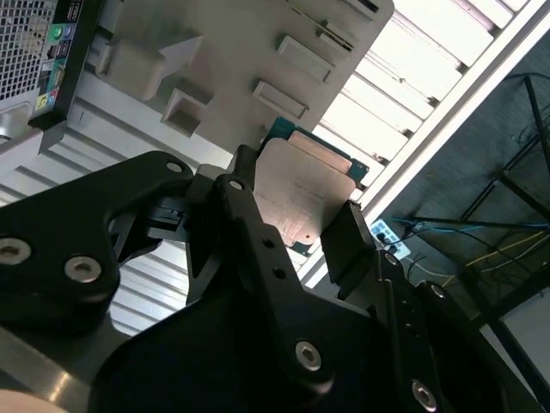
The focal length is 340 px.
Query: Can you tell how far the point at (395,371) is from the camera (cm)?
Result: 6.8 cm.
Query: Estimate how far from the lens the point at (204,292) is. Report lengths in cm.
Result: 9.3 cm.
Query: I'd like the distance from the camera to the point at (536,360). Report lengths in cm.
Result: 109.5 cm.
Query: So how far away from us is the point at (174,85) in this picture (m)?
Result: 0.348 m.
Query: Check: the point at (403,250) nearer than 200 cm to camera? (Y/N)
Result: Y.
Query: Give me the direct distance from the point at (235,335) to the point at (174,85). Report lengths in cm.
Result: 33.0 cm.
